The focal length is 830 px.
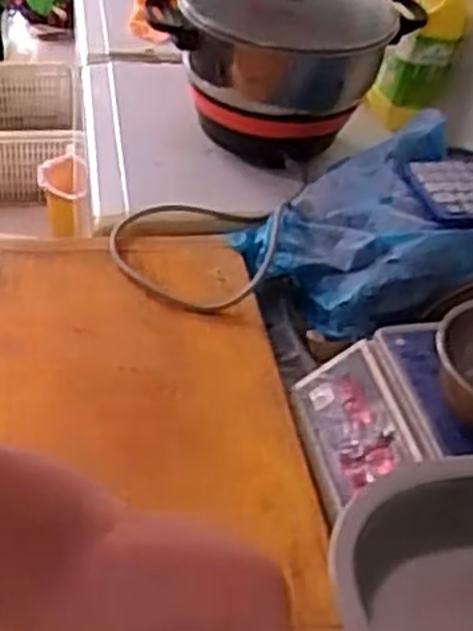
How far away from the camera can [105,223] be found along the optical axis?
1112 millimetres

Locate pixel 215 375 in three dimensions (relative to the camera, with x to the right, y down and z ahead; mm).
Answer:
(-24, 65, 894)

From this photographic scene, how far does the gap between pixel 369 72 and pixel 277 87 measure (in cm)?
12.4

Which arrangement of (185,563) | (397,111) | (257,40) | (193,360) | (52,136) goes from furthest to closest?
1. (52,136)
2. (397,111)
3. (257,40)
4. (193,360)
5. (185,563)

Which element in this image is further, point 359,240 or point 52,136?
point 52,136

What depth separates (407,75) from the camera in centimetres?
137.5

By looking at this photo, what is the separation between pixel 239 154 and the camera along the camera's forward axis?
50.84 inches

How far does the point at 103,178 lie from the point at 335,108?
0.630m

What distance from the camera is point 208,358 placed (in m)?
0.917

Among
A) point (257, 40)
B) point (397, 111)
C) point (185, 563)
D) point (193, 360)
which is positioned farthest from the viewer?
point (397, 111)

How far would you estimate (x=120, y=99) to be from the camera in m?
1.519

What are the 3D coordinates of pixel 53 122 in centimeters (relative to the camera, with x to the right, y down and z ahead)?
(-60.1, -63.0, 274.6)

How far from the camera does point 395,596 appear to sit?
304 millimetres

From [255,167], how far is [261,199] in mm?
49

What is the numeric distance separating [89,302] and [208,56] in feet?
1.393

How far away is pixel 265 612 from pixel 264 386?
609 millimetres

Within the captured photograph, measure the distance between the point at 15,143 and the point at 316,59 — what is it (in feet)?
5.493

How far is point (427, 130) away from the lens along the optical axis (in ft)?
3.453

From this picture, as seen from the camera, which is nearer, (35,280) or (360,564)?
(360,564)

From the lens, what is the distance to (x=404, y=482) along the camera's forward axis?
0.313m

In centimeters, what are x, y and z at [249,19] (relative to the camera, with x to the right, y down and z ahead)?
(1.4, -39.9, 118.9)

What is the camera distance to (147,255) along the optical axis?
1.075 meters

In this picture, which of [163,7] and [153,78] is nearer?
[163,7]
